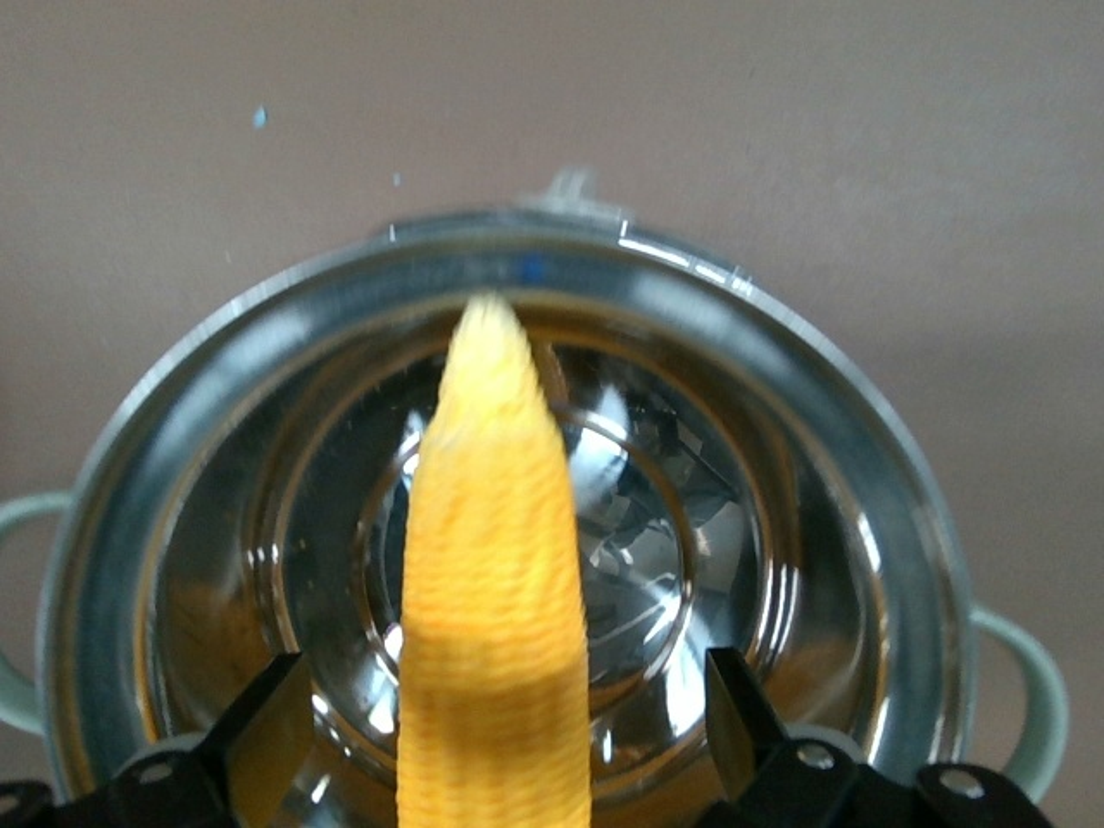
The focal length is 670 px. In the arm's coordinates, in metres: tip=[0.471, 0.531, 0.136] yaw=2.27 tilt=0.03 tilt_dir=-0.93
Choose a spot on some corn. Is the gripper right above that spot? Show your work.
Corn: at (490, 570)
Where the gripper would land: (517, 628)
Gap right in the picture ≈ -0.007 m
Gap up in the picture ≈ 0.016 m
Picture right, in the arm's axes = (cos(yaw), sin(yaw)) = (cos(2.27), sin(2.27)) = (-0.644, 0.765)
Picture up, in the arm's axes = (-sin(yaw), cos(yaw)) = (-0.765, -0.644)
Move = gap right · picture right + gap up · picture up = -0.007 · (-0.644, 0.765) + 0.016 · (-0.765, -0.644) = (-0.008, -0.016) m
New position = tip + move = (0.471, 0.531) + (-0.008, -0.016) = (0.463, 0.515) m
Length of the move = √((-0.008)² + (-0.016)²) = 0.018 m
Lined up (within 0.02 m)? 0.018 < 0.02, so yes
